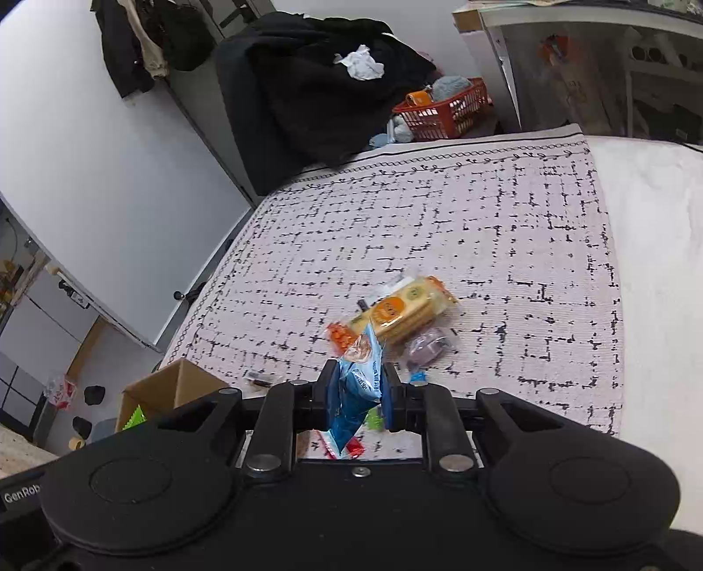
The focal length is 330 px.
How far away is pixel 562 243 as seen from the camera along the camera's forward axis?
0.292 meters

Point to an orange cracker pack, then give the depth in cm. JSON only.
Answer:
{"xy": [404, 312], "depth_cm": 27.4}

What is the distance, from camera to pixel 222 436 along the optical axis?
0.228 ft

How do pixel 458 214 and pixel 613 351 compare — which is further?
pixel 458 214

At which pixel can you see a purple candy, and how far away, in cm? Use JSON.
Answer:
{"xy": [426, 346], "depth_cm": 27.1}

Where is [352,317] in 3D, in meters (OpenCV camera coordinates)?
(-0.010, 0.031, 0.367)

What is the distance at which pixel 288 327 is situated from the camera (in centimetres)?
40.2

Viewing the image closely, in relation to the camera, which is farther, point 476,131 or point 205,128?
point 205,128

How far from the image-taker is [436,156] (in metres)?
0.484

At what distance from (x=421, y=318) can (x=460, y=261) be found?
0.326 ft

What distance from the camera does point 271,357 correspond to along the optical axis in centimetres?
38.2

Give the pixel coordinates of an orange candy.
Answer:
[340,336]

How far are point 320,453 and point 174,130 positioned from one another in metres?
1.538

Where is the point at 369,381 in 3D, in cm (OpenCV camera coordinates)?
(0.3, 3.8, 13.1)

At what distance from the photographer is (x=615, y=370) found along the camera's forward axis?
0.649ft

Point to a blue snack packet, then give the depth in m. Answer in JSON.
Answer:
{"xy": [353, 390], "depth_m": 0.132}

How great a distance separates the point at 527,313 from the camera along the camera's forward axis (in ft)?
0.871

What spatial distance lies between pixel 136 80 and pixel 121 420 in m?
1.279

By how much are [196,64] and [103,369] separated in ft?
5.662

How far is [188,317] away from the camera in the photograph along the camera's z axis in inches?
20.52

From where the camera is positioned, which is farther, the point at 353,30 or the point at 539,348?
the point at 353,30
